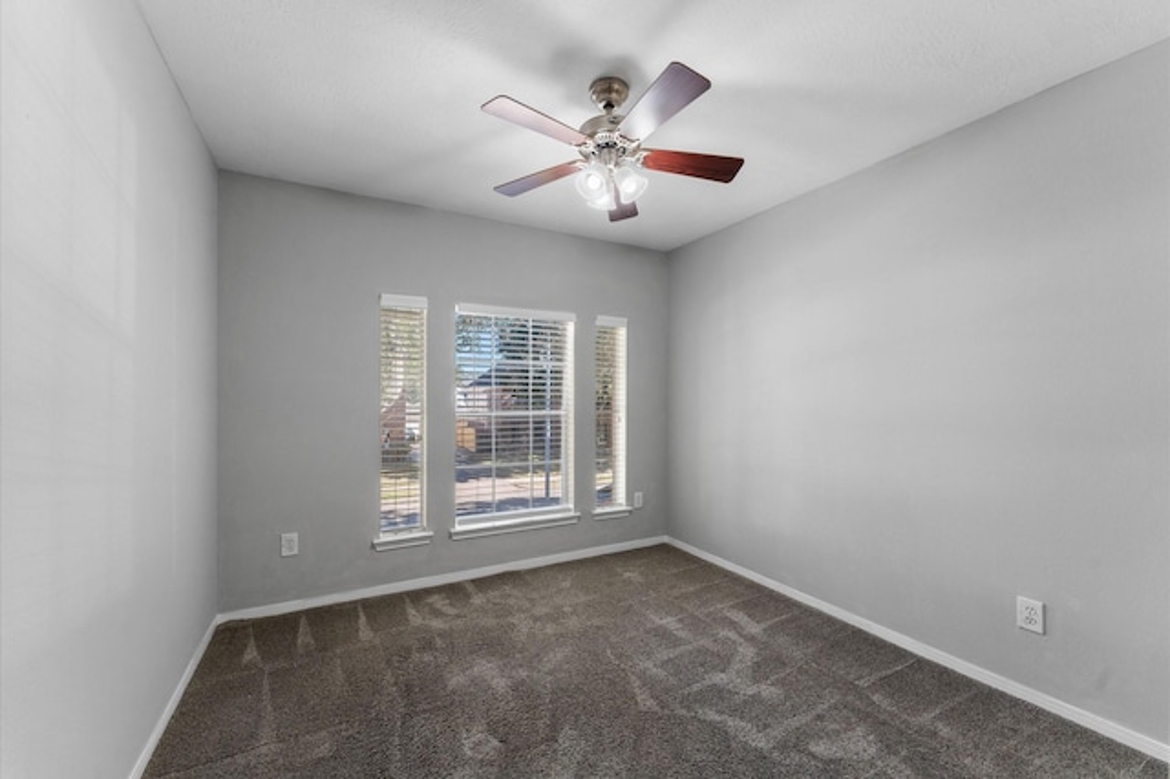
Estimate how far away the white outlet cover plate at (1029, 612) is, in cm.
220.9
